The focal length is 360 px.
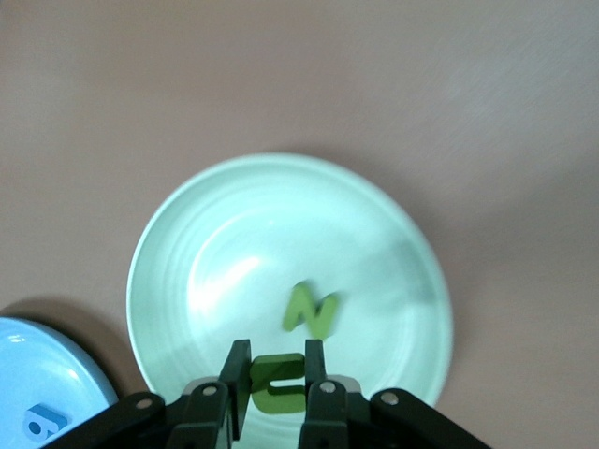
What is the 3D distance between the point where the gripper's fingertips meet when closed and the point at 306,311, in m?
0.067

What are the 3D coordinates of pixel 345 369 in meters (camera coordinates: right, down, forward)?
(0.028, 0.093, 0.232)

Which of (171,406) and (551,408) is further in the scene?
(551,408)

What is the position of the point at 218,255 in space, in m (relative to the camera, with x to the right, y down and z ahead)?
(-0.056, 0.020, 0.242)

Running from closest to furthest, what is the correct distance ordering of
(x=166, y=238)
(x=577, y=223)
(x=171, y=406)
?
(x=171, y=406) → (x=577, y=223) → (x=166, y=238)

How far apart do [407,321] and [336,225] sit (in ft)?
0.232

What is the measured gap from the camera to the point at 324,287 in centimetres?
23.0

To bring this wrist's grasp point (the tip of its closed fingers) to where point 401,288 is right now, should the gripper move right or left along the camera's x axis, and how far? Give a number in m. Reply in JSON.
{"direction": "right", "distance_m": 0.070}

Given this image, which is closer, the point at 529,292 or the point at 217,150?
the point at 529,292

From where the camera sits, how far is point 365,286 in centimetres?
22.3

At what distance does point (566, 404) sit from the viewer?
20.9 centimetres

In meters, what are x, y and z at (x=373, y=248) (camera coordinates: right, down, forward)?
(0.043, 0.013, 0.216)

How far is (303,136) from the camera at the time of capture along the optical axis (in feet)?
0.746

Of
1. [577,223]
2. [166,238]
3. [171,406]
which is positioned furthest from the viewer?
[166,238]

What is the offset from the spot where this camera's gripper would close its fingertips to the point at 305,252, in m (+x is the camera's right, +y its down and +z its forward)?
(0.013, -0.043, 0.066)

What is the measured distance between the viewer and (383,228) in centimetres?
20.7

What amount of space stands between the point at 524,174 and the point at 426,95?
0.232 ft

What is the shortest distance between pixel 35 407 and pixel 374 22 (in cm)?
38.1

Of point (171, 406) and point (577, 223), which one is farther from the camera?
point (577, 223)

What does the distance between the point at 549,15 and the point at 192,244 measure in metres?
0.244

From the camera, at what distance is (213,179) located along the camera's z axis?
0.216m

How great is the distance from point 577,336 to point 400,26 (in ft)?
0.669

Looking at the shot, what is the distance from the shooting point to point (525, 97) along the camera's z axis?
19.7 cm

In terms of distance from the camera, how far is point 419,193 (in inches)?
8.47

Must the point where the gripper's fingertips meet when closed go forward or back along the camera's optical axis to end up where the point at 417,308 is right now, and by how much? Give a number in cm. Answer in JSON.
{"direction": "forward", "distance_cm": 4.5}

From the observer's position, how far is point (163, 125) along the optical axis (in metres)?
0.248

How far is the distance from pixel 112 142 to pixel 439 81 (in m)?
0.222
